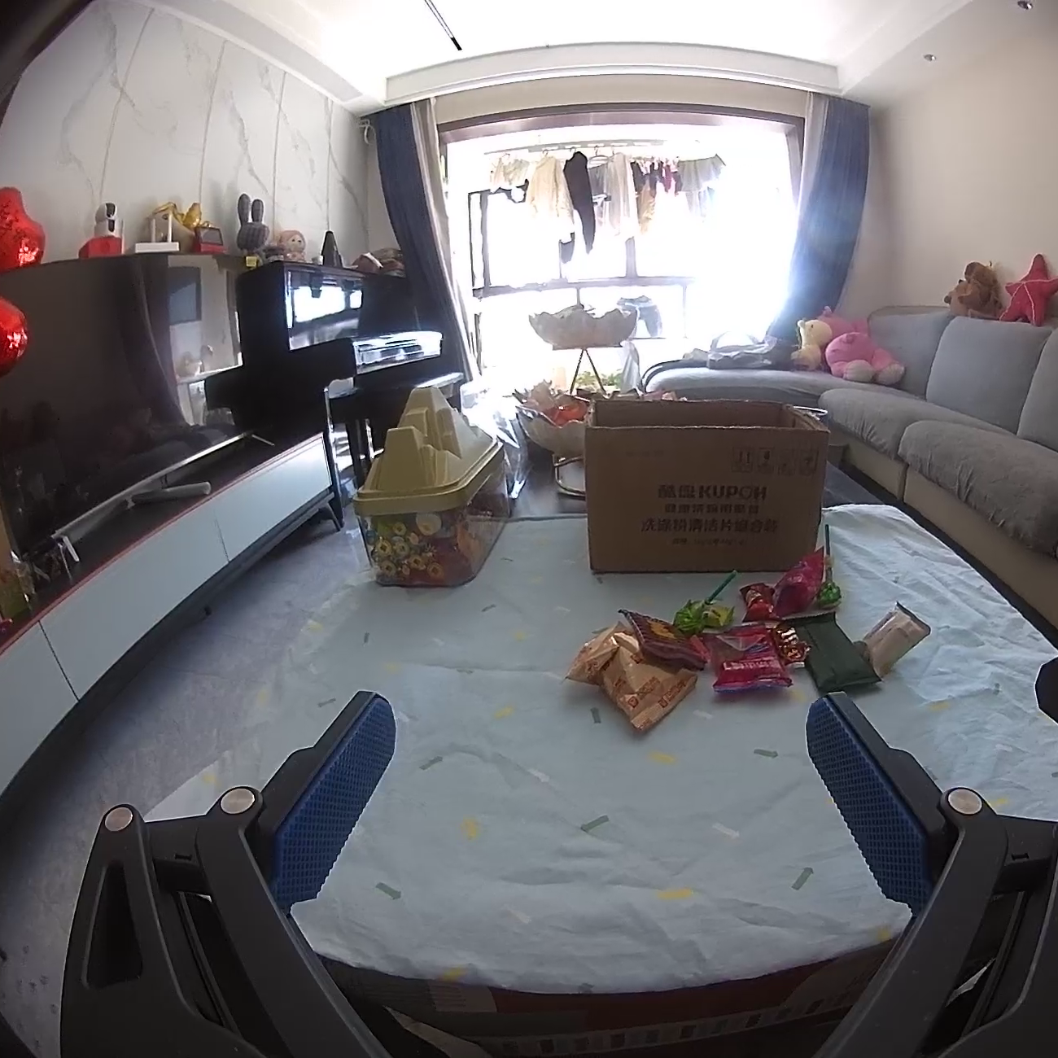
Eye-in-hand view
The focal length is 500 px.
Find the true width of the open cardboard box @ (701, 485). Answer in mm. That'd be about 230 mm.
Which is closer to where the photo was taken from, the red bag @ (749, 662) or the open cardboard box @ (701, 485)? I'd say the red bag.
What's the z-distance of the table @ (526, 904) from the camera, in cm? I'd say 19.6 cm.
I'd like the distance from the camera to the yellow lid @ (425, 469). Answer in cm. About 45.6 cm.
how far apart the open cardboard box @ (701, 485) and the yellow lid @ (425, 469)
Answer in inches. Around 10.3 in, point to point.
